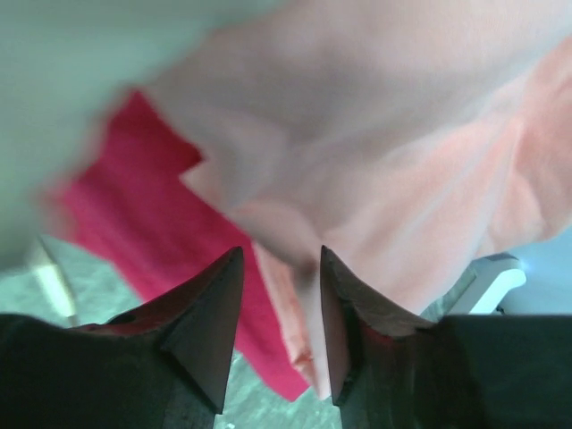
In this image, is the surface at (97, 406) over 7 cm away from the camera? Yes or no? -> No.
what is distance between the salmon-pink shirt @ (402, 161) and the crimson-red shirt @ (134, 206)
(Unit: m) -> 0.114
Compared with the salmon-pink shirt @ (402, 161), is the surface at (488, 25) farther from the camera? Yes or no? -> No.
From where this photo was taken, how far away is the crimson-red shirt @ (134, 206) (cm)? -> 13.3
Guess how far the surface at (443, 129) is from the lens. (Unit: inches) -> 6.0
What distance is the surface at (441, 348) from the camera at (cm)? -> 3.6
